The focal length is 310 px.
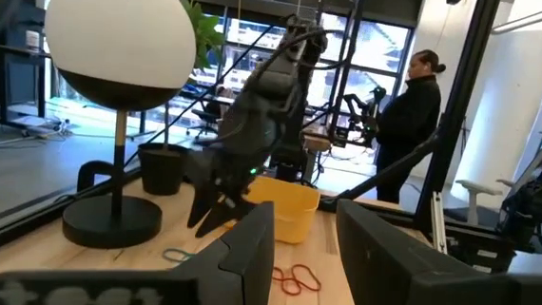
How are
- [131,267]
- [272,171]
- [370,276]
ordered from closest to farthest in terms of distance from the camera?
[370,276] → [131,267] → [272,171]

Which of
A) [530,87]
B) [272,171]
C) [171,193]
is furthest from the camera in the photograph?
[530,87]

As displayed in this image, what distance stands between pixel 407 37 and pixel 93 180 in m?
4.499

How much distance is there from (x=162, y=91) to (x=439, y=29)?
14.851 feet

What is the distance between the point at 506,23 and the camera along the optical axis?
351.5 centimetres

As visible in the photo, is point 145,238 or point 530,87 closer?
point 145,238

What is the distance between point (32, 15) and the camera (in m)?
3.652

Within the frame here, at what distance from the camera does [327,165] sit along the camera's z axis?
3.459m

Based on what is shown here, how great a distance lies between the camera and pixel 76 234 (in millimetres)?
465

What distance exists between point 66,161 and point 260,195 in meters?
3.081

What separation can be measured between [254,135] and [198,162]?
8.5cm

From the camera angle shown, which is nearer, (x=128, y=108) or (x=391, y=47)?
(x=128, y=108)

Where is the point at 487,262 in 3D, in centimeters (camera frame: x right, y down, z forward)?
(55.1, 28.1, 75.2)

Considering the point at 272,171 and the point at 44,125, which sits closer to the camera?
the point at 272,171

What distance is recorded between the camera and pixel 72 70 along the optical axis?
0.383 metres

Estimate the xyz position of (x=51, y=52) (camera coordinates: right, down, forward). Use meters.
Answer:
(-0.263, -0.120, 0.378)

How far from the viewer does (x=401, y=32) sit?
4.208 m

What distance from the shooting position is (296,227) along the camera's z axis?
57.0 centimetres

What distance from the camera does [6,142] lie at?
3.239 metres

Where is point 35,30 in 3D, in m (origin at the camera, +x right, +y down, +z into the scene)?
(-2.742, -1.418, 3.687)

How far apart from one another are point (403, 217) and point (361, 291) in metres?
0.795

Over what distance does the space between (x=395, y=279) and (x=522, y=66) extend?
4351mm

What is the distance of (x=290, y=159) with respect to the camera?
769 mm
